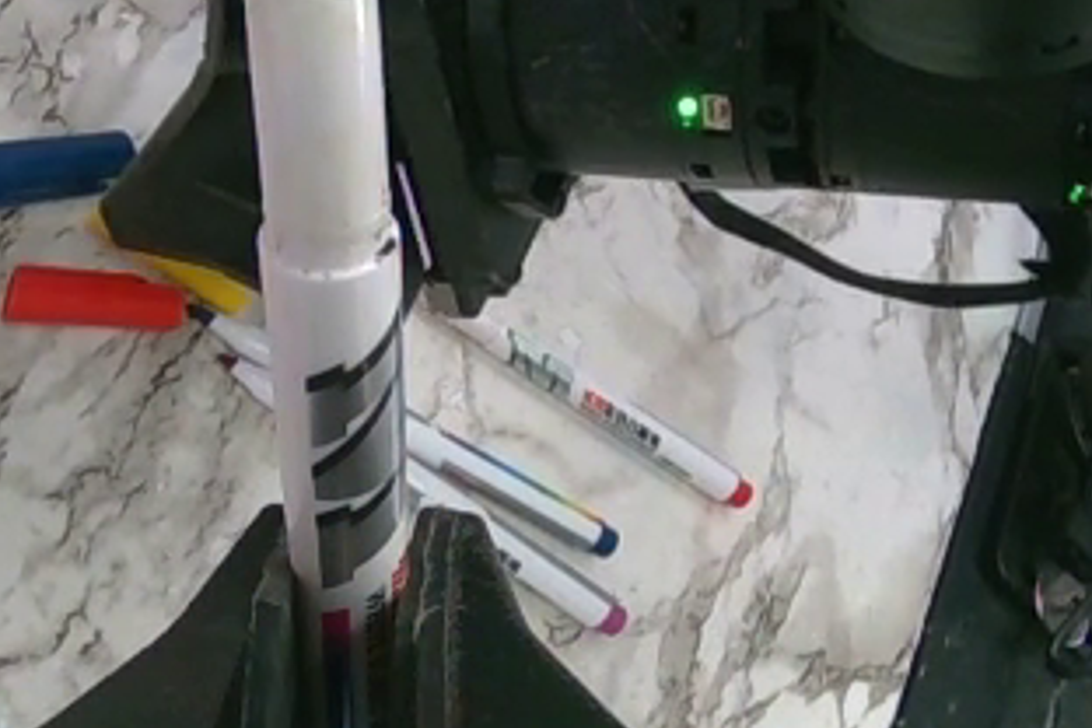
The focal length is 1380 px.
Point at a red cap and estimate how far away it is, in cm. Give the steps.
Location: (43, 292)
Edge pixels: (6, 294), (184, 303)
Apparent size = √((184 - 6)² + (303 - 294)²) = 178 px
True size ≈ 4.1 cm
Depth = focal length × true size / apparent size = 1380 × 4.1 / 178 = 31.8 cm
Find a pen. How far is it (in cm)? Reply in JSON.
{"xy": [533, 362], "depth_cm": 38.1}
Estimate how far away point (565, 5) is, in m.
0.217
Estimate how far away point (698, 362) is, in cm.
42.8
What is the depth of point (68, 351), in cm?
31.2
